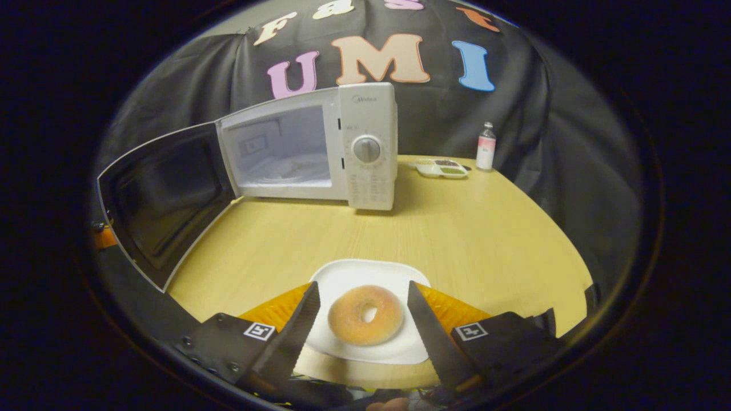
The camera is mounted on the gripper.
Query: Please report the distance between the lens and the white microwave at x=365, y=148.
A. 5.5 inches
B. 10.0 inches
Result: B. 10.0 inches
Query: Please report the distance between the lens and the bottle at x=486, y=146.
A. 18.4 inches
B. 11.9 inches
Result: A. 18.4 inches
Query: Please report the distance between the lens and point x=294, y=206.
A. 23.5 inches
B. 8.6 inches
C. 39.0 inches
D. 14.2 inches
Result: D. 14.2 inches
